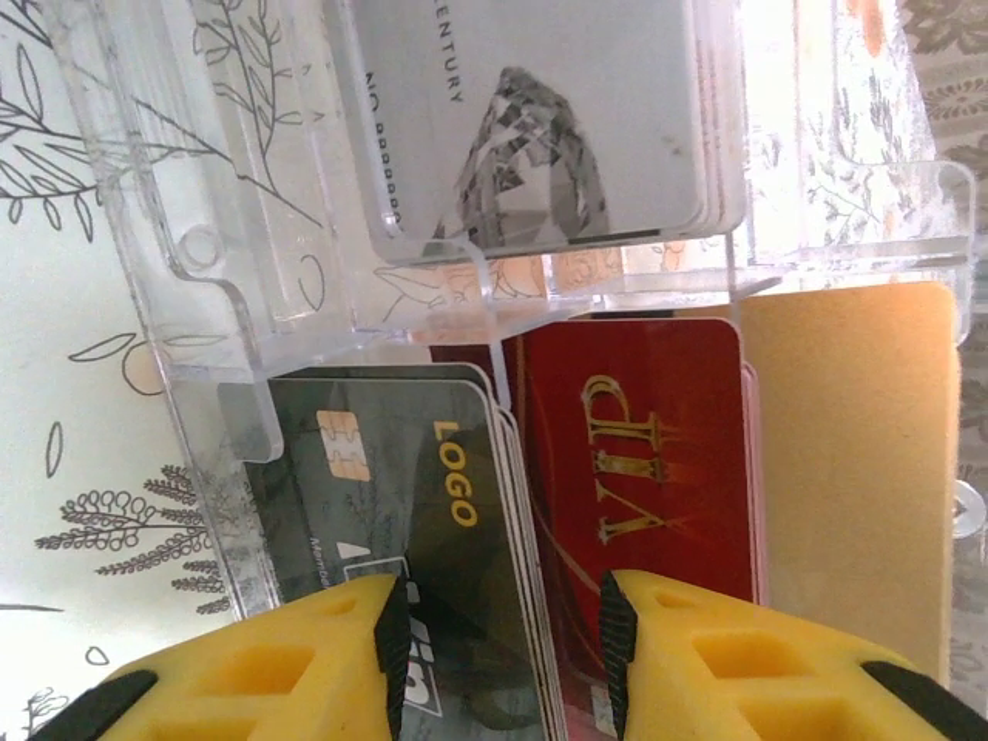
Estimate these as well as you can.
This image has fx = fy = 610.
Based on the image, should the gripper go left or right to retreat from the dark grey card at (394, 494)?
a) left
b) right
b) right
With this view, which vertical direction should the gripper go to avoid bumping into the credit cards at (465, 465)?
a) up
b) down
b) down
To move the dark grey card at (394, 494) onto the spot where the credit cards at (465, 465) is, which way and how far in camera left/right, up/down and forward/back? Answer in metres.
0.011 meters to the right, 0.006 meters up, 0.008 meters back
